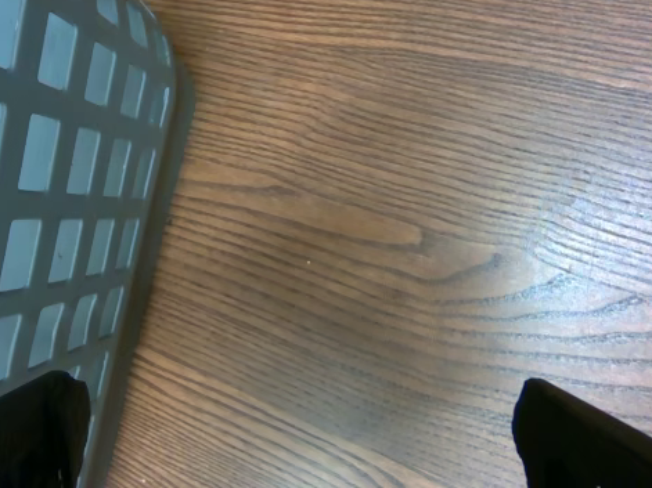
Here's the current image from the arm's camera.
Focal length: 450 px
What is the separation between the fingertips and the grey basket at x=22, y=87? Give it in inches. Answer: Distance is 4.9 inches.
